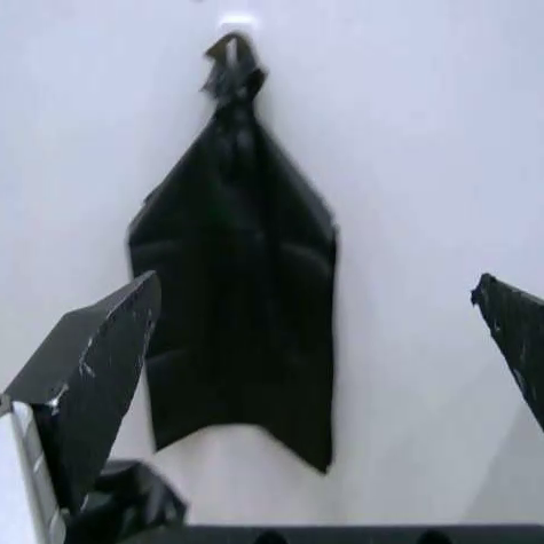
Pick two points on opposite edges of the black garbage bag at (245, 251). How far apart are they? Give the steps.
Actual size ≈ 26.9 cm
Endpoints: (129, 249), (335, 254)
Apparent size = √((335 - 129)² + (254 - 249)²) = 206 px
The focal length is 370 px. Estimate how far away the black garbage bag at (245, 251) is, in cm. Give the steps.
Distance from the camera = focal length · actual size / apparent size = 370 · 26.9 / 206 = 48.3 cm
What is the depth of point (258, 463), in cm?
60.7
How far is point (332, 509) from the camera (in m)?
0.610
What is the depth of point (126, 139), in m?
0.525
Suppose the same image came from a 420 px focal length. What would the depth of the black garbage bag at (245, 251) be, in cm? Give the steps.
Distance from the camera = focal length · actual size / apparent size = 420 · 26.9 / 206 = 54.8 cm
